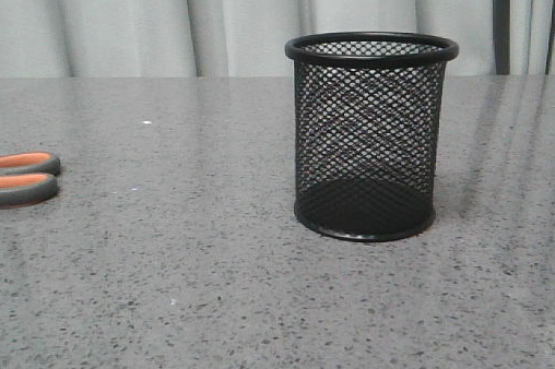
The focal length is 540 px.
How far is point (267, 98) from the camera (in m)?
0.69
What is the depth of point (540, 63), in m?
0.68
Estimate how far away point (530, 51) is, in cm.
67.5
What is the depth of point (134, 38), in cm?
69.7
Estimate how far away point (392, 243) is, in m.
0.28
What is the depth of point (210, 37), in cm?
70.2
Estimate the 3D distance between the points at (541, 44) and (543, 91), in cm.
6.5
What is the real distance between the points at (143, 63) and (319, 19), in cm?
22.6
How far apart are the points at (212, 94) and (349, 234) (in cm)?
49.6
